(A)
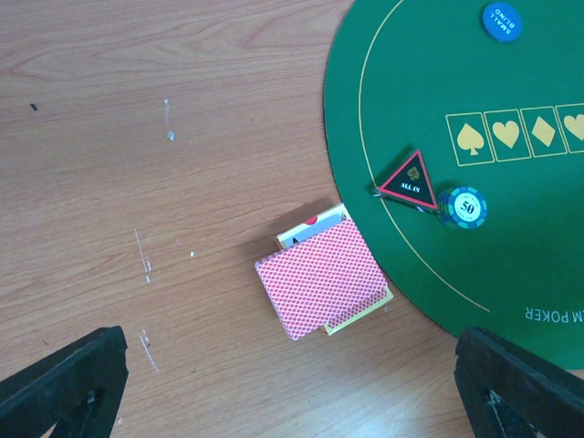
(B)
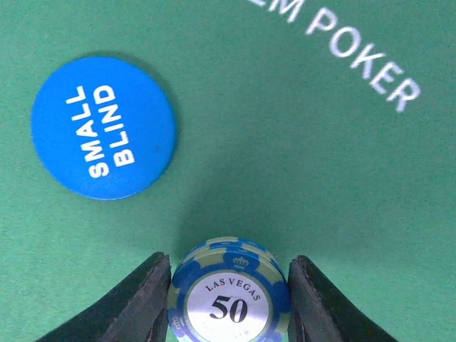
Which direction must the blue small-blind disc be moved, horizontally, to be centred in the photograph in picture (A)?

left

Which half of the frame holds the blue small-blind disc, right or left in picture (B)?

left

